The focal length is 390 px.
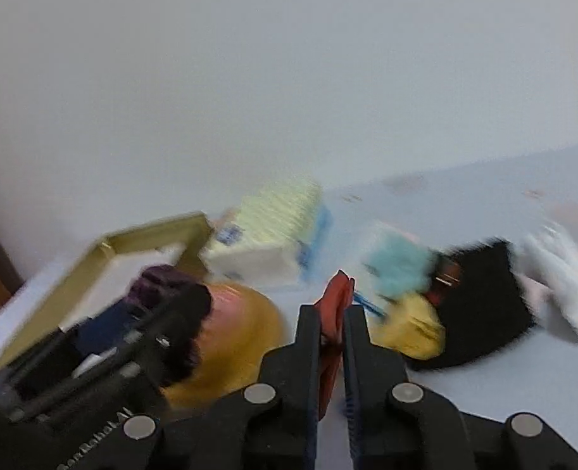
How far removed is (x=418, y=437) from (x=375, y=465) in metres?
0.010

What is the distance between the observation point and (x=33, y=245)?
2.671 feet

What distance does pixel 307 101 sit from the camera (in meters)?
0.465

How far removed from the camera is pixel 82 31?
47.9cm

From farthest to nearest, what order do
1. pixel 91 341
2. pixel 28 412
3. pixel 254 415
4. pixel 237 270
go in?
pixel 237 270, pixel 91 341, pixel 28 412, pixel 254 415

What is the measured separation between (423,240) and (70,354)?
311 mm

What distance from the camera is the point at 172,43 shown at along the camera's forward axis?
0.463 meters

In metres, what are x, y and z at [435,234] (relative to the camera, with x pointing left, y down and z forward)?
(-0.142, 0.000, 0.361)

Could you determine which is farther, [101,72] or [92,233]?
[92,233]

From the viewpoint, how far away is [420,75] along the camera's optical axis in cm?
40.8

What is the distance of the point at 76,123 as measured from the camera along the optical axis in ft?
1.900

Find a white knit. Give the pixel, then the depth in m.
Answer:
(573, 287), 0.202 m

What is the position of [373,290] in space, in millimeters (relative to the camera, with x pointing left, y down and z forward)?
(-57, 38, 261)

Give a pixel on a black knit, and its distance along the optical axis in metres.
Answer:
[481,312], 0.222 metres

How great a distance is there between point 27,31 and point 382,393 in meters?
0.744

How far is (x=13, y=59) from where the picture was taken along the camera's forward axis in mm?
540

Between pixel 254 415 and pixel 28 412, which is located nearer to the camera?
pixel 254 415

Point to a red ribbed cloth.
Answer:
(335, 299)

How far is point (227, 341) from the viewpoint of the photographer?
24.4 centimetres

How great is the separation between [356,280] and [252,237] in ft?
0.426
